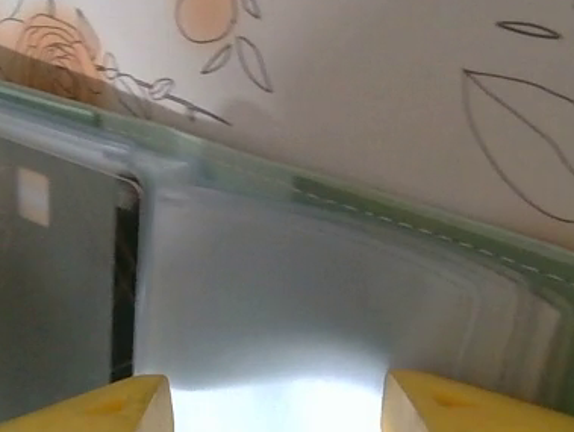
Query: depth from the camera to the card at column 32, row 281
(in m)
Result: 0.126
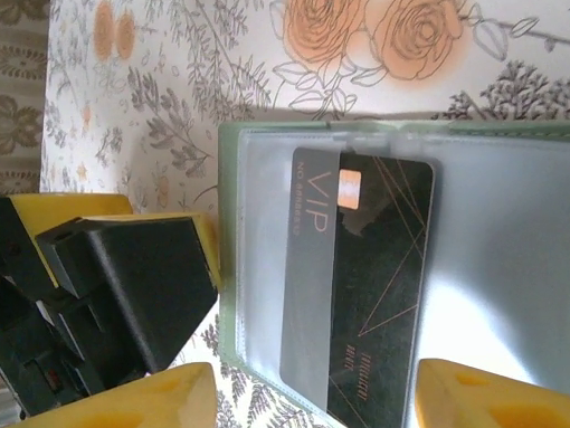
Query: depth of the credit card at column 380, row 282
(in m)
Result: 0.129
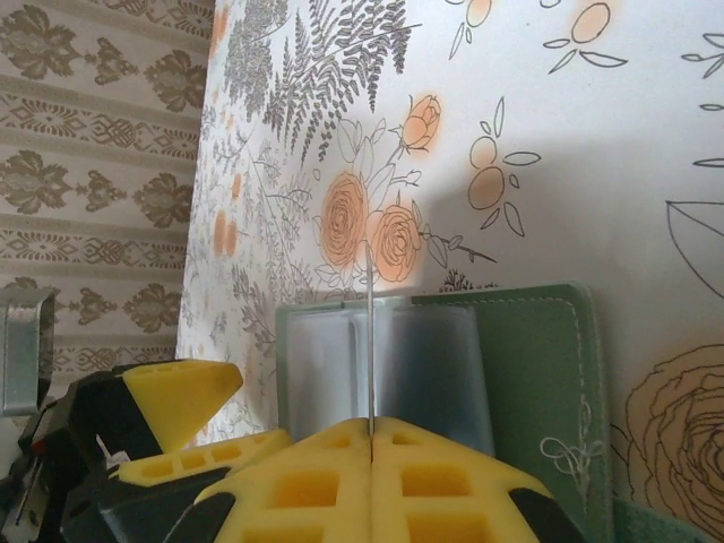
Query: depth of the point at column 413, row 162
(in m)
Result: 0.145
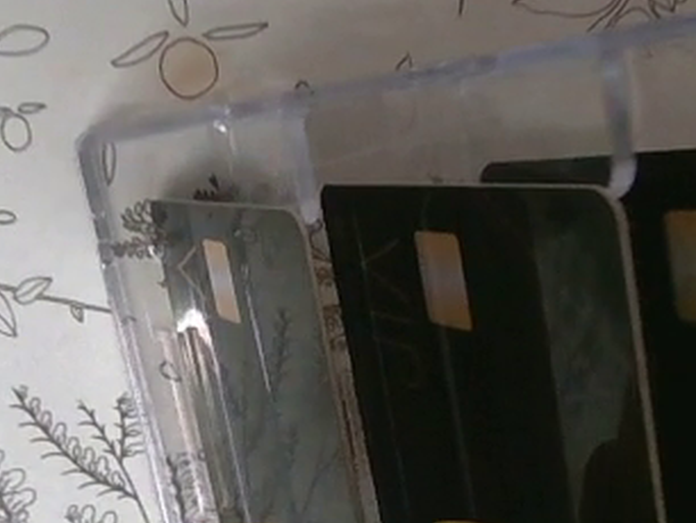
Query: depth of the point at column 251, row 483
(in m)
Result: 0.135
